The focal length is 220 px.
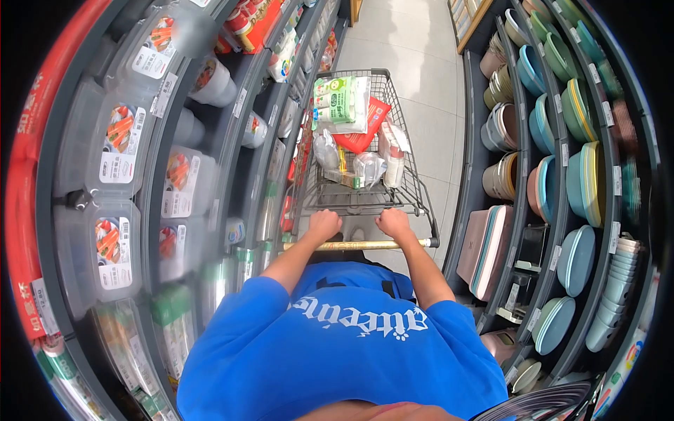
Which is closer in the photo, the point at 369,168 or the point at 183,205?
the point at 183,205

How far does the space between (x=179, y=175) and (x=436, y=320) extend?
2.098 ft

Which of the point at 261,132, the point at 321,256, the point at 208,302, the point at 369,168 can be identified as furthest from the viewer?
the point at 321,256

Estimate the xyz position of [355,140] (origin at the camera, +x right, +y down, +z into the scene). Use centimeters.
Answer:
(9.8, -38.2, 100.7)

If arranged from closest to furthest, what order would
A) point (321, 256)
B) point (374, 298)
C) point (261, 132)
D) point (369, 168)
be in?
point (374, 298), point (261, 132), point (369, 168), point (321, 256)

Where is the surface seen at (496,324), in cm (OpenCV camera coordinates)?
(94.3, 61.8, 88.2)

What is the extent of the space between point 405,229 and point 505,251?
0.776 metres

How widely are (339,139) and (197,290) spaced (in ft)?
2.995

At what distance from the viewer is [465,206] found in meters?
1.413

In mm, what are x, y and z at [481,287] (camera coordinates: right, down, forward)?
(863, 407, 1019)

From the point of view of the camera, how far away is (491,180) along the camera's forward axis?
1.226m

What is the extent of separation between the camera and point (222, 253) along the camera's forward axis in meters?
0.696

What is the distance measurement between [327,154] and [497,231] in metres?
1.054

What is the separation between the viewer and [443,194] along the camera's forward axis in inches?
61.79

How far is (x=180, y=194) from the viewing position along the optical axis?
43.9 centimetres

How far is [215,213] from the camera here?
621 millimetres

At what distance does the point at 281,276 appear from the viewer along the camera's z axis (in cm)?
44.7

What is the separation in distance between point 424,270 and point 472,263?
3.465 feet

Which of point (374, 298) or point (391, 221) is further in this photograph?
point (391, 221)

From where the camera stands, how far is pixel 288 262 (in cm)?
48.7

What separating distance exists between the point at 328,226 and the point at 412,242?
0.846 ft

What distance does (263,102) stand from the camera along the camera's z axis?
88.2 cm

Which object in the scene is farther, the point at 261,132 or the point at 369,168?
the point at 369,168
